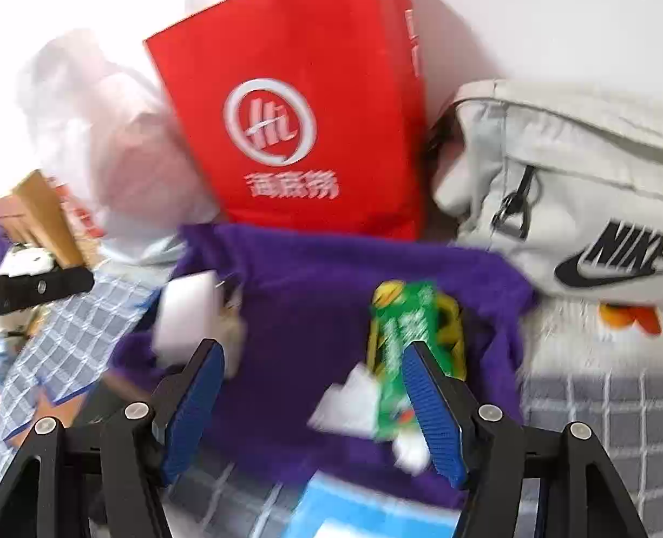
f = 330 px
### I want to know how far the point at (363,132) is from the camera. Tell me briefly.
It's 24.5 centimetres away.

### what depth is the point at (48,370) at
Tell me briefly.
31.4 centimetres from the camera.

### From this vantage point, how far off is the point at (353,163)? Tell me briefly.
26.9 centimetres from the camera.

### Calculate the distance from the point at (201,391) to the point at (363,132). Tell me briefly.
Straight line: 22.2 centimetres.

